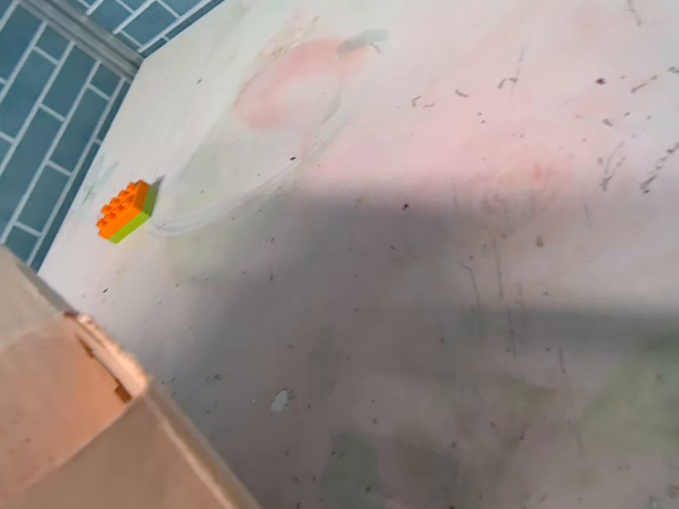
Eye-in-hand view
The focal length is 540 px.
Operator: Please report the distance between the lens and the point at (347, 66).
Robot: I'd say 0.358 metres.
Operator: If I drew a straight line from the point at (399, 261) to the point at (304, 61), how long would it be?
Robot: Close to 0.222 metres.
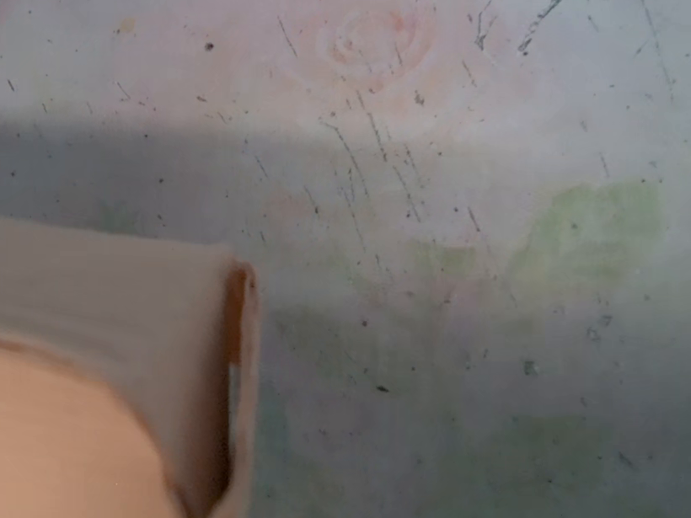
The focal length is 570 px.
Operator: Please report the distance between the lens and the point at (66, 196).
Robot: I'd say 0.181 metres.
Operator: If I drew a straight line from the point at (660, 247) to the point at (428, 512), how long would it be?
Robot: Close to 0.102 metres.
